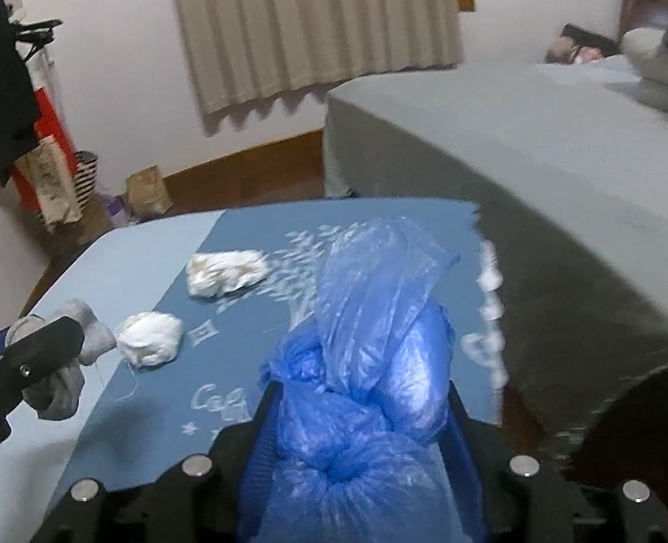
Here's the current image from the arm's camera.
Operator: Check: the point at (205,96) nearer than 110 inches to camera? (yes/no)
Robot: Yes.
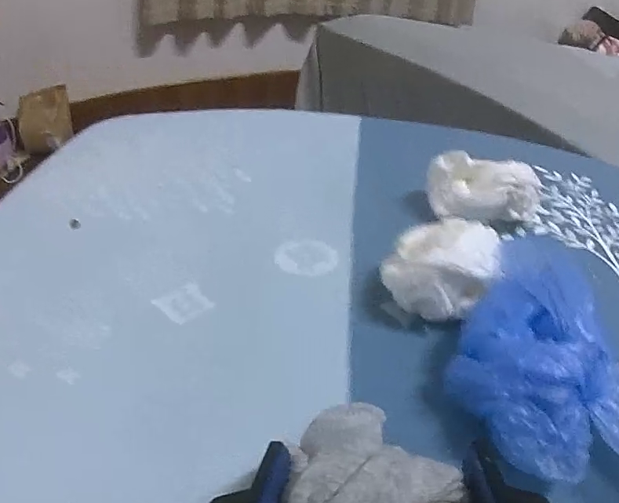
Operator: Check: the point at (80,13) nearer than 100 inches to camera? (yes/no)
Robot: Yes.
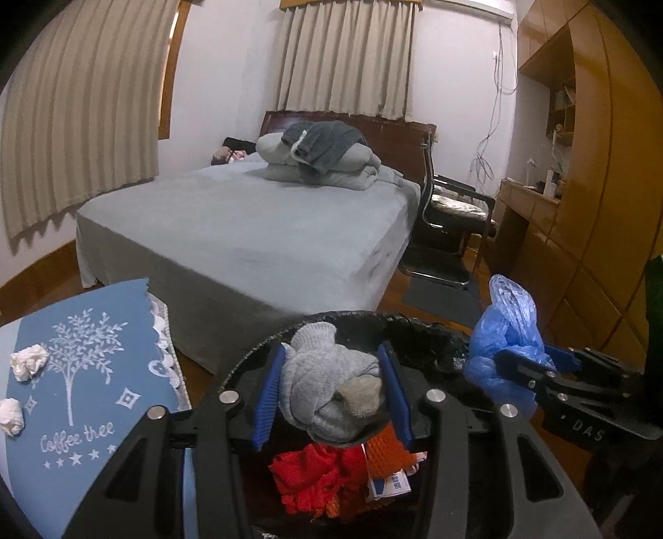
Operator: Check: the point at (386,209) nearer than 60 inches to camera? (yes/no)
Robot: Yes.
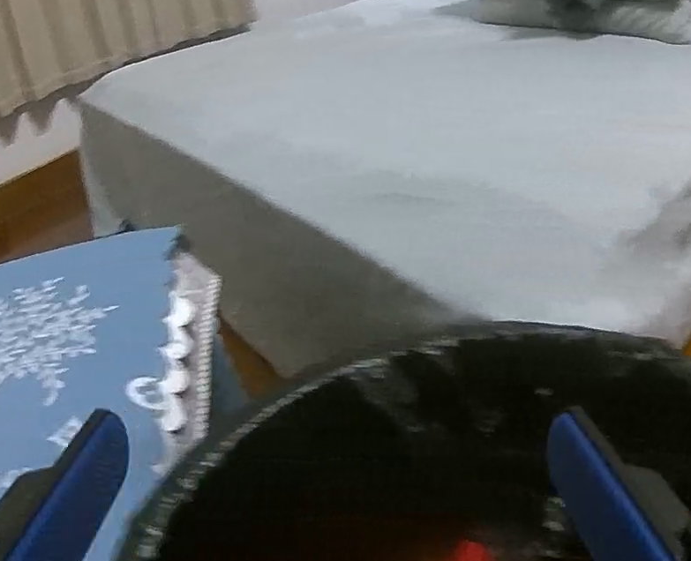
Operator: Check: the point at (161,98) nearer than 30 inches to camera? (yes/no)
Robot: No.
